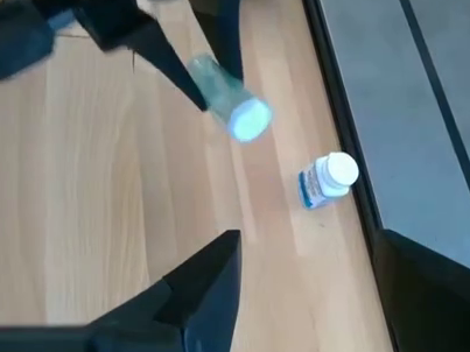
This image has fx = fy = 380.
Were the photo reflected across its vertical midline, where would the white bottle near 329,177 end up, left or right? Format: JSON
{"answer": "left"}
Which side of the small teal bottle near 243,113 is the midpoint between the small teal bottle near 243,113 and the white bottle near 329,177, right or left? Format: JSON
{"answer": "right"}
